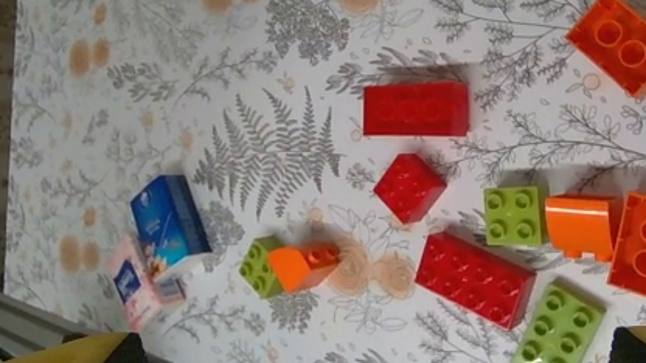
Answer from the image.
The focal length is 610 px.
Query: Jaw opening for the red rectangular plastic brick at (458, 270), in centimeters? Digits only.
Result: 3.2
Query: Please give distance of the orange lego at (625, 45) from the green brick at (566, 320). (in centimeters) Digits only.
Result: 14.7
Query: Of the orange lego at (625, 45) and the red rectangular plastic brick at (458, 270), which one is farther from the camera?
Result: red rectangular plastic brick
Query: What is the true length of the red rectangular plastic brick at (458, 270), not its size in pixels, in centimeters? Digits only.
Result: 6.5
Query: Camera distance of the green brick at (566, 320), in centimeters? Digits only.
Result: 32.2
